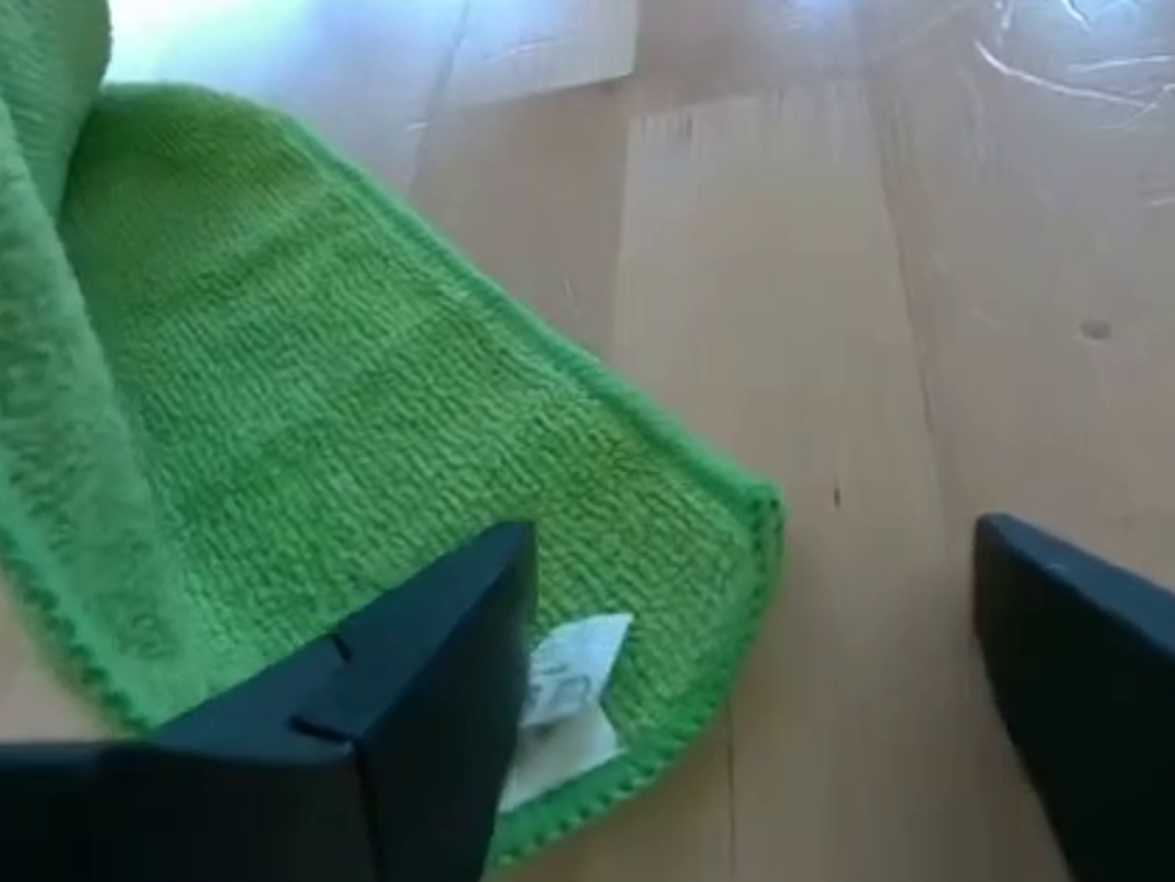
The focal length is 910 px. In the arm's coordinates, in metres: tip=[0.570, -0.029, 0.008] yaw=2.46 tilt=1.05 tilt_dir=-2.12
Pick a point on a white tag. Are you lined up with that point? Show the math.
White tag: at (559, 679)
Spot straight below the gripper: (743, 571)
Offset right in the picture ≈ -0.023 m
Offset up in the picture ≈ -0.012 m
Picture right, in the arm's axes = (cos(yaw), sin(yaw)) = (cos(2.46), sin(2.46)) = (-0.777, 0.630)
Picture up, in the arm's axes = (-sin(yaw), cos(yaw)) = (-0.630, -0.777)
Move = offset right · picture right + offset up · picture up = -0.023 · (-0.777, 0.630) + (-0.012) · (-0.630, -0.777) = (0.025, -0.005) m
New position = tip + move = (0.570, -0.029) + (0.025, -0.005) = (0.595, -0.034) m
Distance to move = √(0.025² + (-0.005)²) = 0.025 m
Lined up (within 0.02 m)? 0.025 ≥ 0.02, so no
